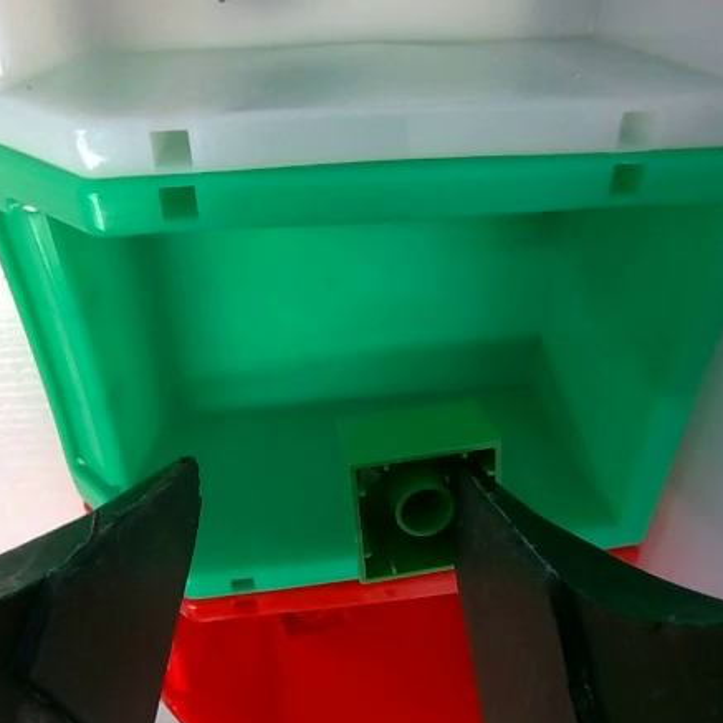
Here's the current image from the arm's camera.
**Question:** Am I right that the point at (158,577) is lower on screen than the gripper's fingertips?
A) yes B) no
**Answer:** A)

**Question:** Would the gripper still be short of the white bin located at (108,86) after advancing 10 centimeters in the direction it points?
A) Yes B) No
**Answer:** B)

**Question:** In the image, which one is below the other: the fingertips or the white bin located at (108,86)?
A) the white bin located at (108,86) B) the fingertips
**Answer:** B)

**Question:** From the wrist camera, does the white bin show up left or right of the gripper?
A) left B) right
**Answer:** A)

